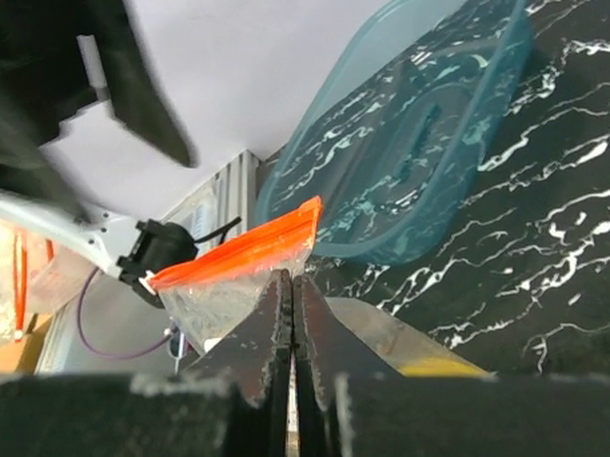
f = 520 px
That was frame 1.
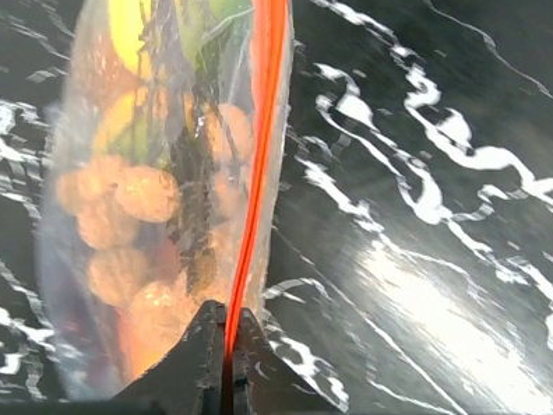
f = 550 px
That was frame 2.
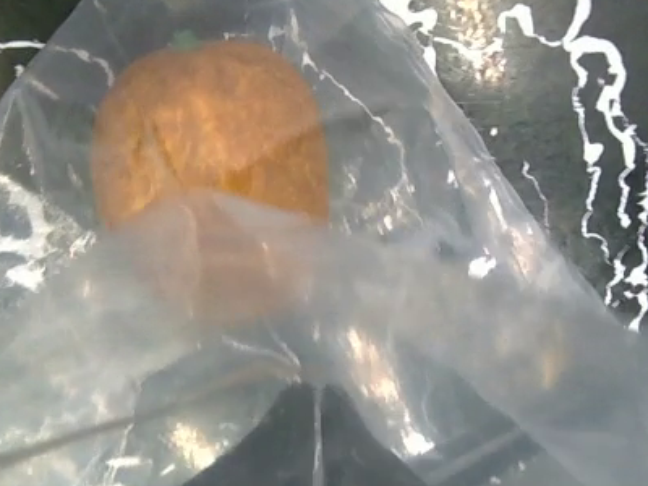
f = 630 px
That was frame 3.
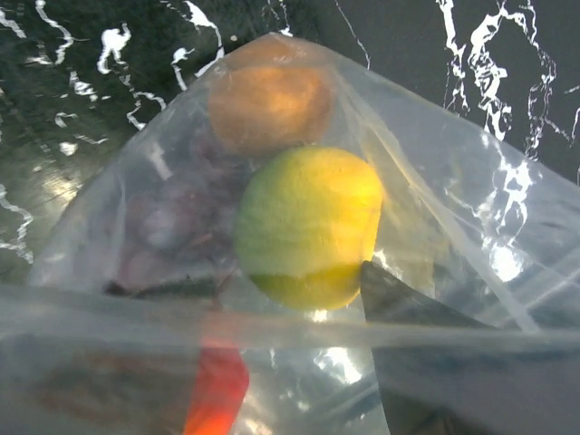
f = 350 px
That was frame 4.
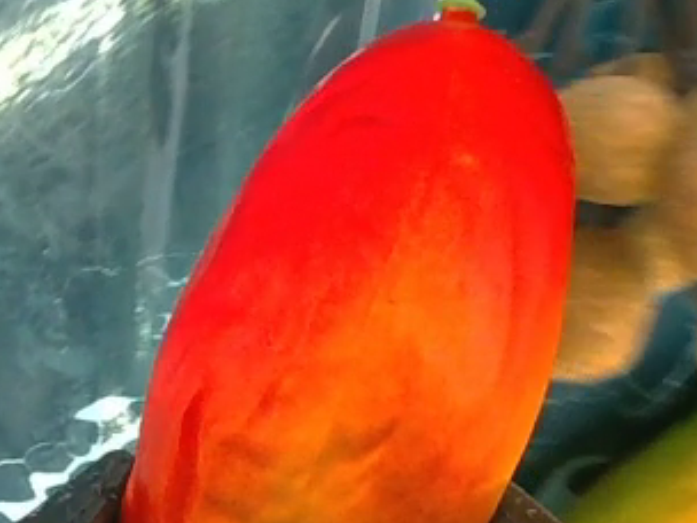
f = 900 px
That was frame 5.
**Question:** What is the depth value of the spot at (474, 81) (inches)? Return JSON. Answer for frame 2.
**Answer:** {"estimate_in": 13.6}

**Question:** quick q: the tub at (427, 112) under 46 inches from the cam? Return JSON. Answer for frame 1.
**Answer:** {"estimate": true}

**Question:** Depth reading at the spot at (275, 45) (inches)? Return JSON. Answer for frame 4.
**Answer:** {"estimate_in": 7.4}

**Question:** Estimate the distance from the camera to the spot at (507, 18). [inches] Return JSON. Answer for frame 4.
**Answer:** {"estimate_in": 8.8}

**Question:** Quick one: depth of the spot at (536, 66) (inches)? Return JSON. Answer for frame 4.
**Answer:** {"estimate_in": 9.6}

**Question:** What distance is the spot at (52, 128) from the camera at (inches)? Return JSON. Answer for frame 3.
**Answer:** {"estimate_in": 6.4}

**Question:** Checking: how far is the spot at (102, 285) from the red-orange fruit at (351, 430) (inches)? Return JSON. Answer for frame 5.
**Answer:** {"estimate_in": 5.7}

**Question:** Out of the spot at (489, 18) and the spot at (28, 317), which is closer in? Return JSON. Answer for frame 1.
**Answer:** {"estimate": "spot at (489, 18)"}

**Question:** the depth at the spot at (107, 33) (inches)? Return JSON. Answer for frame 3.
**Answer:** {"estimate_in": 6.2}

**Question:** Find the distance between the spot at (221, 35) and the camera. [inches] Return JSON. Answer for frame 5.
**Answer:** {"estimate_in": 8.4}

